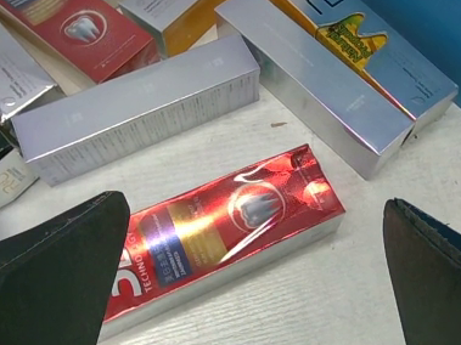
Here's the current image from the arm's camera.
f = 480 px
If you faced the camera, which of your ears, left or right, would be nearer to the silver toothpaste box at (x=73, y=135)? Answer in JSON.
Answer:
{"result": "right"}
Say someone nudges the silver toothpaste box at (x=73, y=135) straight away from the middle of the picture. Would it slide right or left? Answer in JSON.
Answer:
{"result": "left"}
